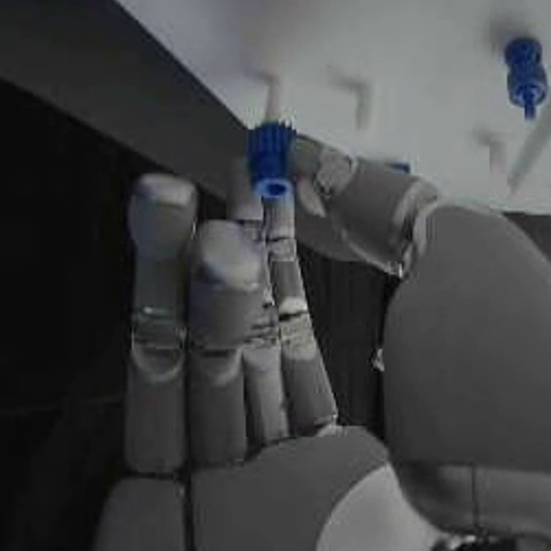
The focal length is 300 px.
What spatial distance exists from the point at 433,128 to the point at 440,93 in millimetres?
27

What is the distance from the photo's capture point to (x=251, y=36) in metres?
0.102

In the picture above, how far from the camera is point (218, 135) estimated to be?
20.5 centimetres

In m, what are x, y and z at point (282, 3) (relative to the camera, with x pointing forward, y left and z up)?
(0.085, 0.001, 0.073)

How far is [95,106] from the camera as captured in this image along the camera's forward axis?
0.188 metres

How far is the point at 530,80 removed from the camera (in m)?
0.062

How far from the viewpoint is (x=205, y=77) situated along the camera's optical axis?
13.1 centimetres

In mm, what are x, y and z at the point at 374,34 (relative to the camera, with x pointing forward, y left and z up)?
(87, -32, 69)

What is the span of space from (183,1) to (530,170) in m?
0.181

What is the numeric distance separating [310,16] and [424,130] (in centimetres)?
8.2

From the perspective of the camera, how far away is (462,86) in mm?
95

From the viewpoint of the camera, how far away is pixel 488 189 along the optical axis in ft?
0.564

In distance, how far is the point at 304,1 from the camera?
0.082 meters

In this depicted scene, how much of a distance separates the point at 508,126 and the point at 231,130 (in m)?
0.169

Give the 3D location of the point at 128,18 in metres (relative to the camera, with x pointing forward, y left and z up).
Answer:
(0.106, 0.069, 0.087)

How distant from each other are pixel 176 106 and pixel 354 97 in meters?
0.114

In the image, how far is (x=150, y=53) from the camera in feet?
0.420

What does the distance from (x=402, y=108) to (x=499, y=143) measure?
58mm
